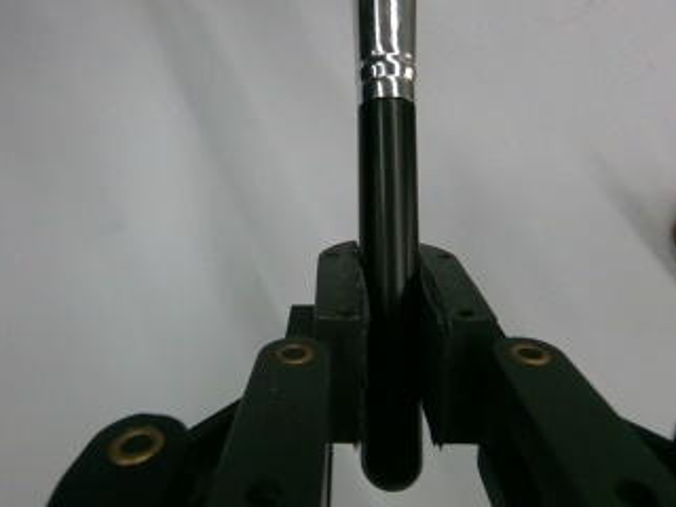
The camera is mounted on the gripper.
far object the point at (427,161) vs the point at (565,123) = The point at (565,123).
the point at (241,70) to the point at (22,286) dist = 12.6 cm.
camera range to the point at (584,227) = 22.2 cm.
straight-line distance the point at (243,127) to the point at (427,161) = 8.5 cm.
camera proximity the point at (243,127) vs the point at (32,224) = The point at (32,224).
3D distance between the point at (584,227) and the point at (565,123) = 6.6 cm.
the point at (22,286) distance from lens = 14.8 cm.
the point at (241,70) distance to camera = 20.9 cm.
